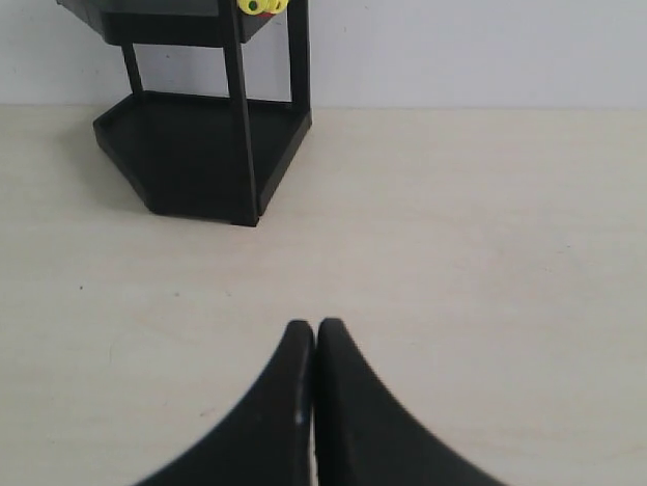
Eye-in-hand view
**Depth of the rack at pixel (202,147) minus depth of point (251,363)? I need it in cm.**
About 21.4cm.

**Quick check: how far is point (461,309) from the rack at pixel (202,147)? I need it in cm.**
About 32.9cm.

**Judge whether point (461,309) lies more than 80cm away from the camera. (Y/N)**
N.

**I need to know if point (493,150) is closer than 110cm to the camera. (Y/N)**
Y.

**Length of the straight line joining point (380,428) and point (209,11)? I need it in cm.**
About 35.4cm.

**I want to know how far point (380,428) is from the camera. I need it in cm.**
About 7.5cm.

